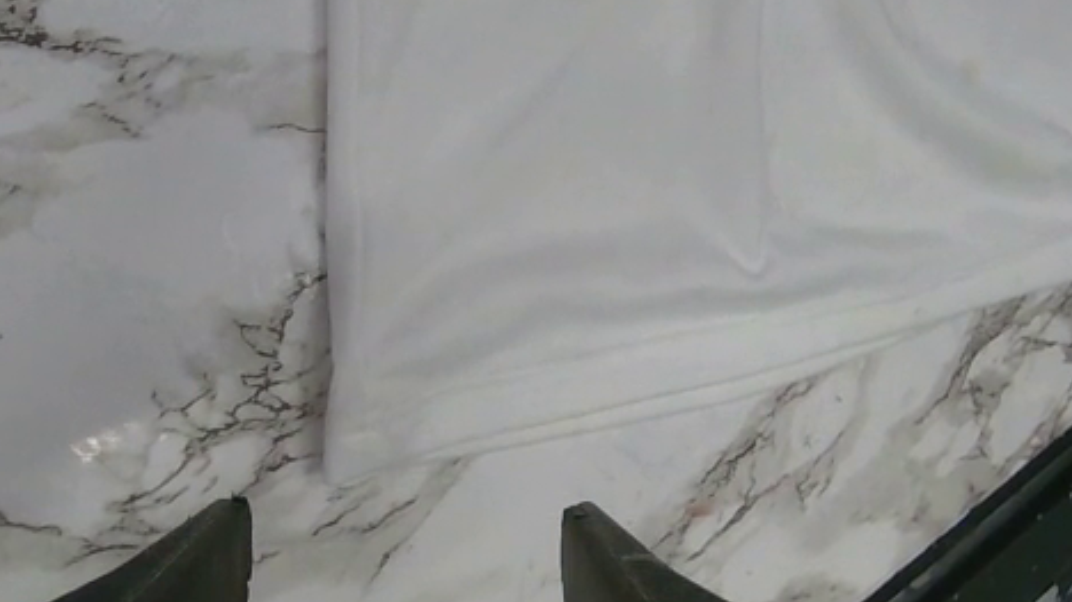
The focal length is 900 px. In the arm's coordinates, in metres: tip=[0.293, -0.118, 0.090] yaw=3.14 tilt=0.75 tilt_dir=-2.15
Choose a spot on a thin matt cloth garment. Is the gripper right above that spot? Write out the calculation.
Thin matt cloth garment: at (697, 122)
Spot straight below the gripper: (269, 414)
Error right in the image ≈ 0.123 m
Error up in the image ≈ 0.069 m
Image right, in the arm's axes = (cos(yaw), sin(yaw)) = (cos(3.14), sin(3.14)) = (-1.000, 0.002)
Image up, in the arm's axes = (-sin(yaw), cos(yaw)) = (-0.002, -1.000)
Move = error right × image right + error up × image up = 0.123 × (-1.000, 0.002) + 0.069 × (-0.002, -1.000) = (-0.123, -0.069) m
New position = tip + move = (0.293, -0.118) + (-0.123, -0.069) = (0.170, -0.187) m
Length of the move = √((-0.123)² + (-0.069)²) = 0.141 m
Lined up (within 0.02 m)? 0.141 ≥ 0.02, so no
